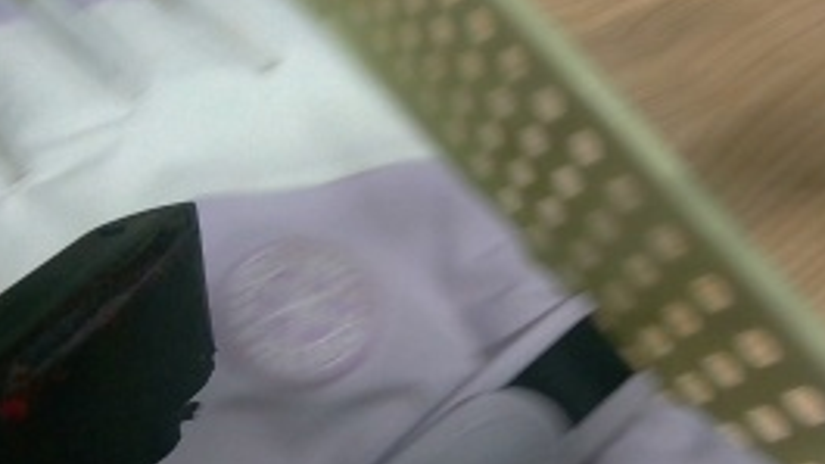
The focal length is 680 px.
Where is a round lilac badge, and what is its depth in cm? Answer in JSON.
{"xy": [294, 309], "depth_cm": 13.3}
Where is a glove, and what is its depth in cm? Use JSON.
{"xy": [107, 104], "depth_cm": 15.2}
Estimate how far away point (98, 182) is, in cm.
13.6
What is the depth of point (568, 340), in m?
0.147
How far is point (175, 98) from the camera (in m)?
0.154
